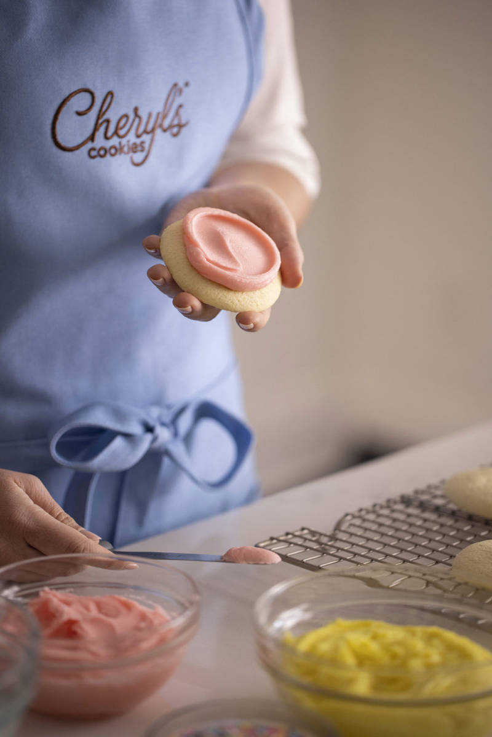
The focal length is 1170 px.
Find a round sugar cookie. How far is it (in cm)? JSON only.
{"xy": [205, 284], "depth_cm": 85.6}
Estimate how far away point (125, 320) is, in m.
0.99
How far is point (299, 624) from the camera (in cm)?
69.9
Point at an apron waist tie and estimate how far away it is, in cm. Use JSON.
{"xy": [134, 452], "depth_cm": 96.4}
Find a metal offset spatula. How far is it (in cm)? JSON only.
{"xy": [165, 555], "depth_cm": 79.0}
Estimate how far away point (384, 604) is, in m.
0.72
